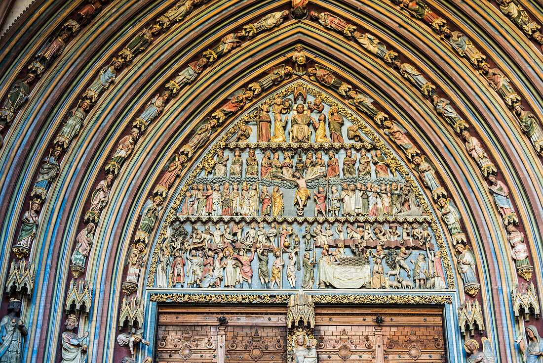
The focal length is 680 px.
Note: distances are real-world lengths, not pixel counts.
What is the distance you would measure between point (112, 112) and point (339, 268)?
4754 mm

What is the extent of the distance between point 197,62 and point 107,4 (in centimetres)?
187

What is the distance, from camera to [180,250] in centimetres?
1181

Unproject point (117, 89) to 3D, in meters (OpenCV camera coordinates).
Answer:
(-2.68, -1.59, 11.87)

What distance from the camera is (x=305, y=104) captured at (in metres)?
13.1

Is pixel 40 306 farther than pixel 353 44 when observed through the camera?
No

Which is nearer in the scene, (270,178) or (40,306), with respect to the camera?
(40,306)

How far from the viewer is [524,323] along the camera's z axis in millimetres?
10875

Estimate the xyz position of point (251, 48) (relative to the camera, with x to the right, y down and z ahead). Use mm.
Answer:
(-381, -2467, 12727)

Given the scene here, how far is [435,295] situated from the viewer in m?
11.5

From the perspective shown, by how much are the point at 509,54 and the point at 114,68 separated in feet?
22.0

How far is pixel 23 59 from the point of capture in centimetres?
1055

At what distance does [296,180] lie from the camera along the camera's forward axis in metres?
12.3

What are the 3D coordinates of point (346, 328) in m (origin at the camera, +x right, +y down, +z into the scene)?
(1.26, 2.45, 11.44)

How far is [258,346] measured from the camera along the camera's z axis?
444 inches

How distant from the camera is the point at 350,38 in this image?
12656mm

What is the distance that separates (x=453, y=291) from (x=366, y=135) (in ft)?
10.7

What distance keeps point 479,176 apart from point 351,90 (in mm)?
2837

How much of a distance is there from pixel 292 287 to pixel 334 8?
16.8 feet

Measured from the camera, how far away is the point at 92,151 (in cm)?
1155
